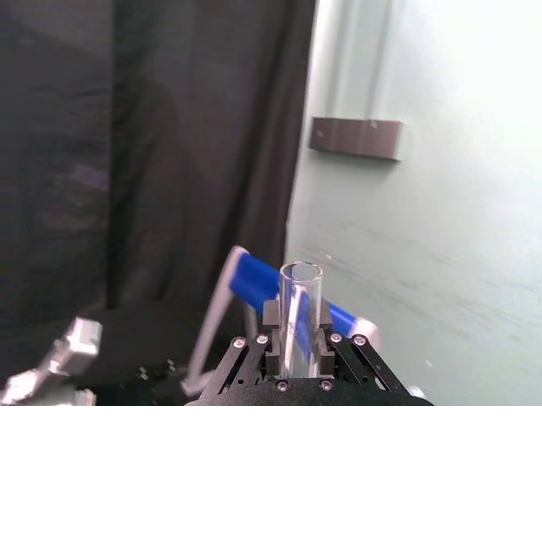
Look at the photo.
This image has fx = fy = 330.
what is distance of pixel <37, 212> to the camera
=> 676mm.
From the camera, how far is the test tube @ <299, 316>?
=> 136mm.
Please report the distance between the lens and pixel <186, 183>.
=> 863mm.
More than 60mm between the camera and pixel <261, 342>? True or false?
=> True.
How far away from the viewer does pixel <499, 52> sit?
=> 621mm.
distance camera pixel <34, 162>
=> 648mm.
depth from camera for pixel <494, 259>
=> 641mm.
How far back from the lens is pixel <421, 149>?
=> 738mm.
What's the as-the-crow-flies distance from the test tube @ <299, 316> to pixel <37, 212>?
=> 729mm.
